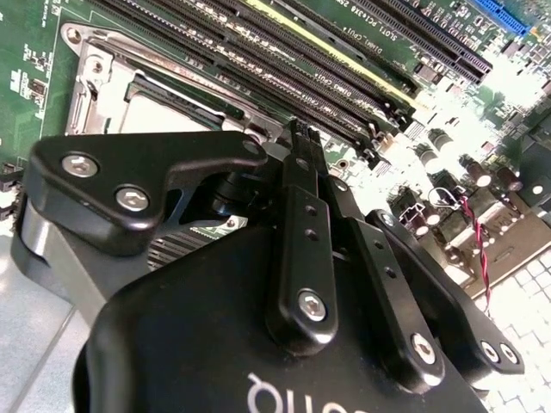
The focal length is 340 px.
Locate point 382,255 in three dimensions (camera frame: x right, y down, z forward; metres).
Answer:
(0.031, 0.014, 0.097)

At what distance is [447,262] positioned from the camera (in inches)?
6.66

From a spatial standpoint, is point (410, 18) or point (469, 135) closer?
point (410, 18)

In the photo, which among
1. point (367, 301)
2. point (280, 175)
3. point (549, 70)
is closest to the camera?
point (367, 301)

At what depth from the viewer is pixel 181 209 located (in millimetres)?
104

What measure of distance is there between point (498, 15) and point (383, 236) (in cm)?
9.1

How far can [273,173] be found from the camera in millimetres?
123

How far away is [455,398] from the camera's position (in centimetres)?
7.5

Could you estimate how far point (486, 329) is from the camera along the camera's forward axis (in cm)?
9.5

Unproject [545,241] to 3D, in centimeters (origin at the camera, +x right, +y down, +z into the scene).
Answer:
(12.0, 1.6, 14.9)

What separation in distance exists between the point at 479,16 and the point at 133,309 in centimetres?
15.4

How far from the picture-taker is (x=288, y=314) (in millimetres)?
64

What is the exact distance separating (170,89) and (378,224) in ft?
0.330

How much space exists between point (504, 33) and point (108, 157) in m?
0.150

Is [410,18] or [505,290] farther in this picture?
[505,290]

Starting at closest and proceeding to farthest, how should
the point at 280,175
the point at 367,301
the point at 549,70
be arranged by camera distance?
1. the point at 367,301
2. the point at 280,175
3. the point at 549,70

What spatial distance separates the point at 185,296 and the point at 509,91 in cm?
15.8

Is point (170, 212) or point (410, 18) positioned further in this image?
point (410, 18)

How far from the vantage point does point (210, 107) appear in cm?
14.9

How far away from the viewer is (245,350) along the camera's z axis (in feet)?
0.203

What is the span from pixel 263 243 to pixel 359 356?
0.035 metres

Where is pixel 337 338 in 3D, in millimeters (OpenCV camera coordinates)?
(14, 29, 74)

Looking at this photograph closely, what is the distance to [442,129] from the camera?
6.16 inches
